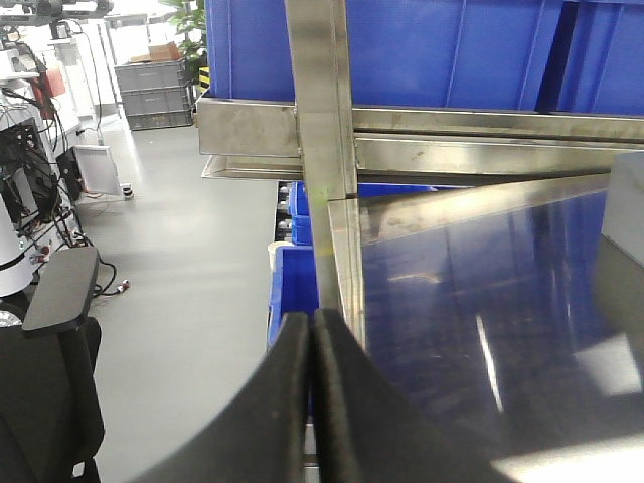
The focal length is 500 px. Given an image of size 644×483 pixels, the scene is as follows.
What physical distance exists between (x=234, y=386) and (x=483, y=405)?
4.109ft

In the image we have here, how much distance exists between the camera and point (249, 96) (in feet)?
2.18

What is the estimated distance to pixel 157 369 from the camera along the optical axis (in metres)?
1.54

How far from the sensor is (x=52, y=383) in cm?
77.9

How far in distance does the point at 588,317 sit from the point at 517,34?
420 mm

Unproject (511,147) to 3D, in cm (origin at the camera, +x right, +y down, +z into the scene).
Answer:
(24.5, -9.2, 61.5)

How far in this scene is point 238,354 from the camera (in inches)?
61.95

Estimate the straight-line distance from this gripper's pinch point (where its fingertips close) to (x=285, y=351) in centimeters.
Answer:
2.6

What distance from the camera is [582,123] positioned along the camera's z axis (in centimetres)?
63.7

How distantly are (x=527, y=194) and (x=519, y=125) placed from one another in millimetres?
111

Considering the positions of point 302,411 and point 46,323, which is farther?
point 46,323

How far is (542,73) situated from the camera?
0.67m

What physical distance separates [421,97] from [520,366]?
43.9 centimetres

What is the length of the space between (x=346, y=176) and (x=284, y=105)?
0.12 meters

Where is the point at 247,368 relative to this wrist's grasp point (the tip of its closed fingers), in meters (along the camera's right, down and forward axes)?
(-0.199, 0.416, 1.393)

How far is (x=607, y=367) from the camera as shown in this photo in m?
0.32

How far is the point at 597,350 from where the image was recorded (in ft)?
1.08

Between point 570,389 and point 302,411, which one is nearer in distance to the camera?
point 302,411

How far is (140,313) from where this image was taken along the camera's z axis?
1.83 metres

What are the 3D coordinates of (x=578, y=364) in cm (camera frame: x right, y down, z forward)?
(16.9, 9.1, 32.0)

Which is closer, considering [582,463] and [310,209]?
[582,463]

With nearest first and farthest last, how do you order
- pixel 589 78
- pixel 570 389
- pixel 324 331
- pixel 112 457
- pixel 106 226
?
1. pixel 324 331
2. pixel 570 389
3. pixel 589 78
4. pixel 112 457
5. pixel 106 226

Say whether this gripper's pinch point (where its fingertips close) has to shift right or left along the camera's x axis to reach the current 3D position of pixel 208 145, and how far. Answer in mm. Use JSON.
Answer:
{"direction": "left", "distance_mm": 132}

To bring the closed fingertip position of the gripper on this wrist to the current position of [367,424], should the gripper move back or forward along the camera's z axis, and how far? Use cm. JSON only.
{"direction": "back", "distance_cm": 4.8}

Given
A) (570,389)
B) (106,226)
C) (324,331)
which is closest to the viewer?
(324,331)

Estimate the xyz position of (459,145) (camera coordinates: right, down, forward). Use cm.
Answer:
(17.9, -9.3, 60.8)

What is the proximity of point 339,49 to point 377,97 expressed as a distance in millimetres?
140
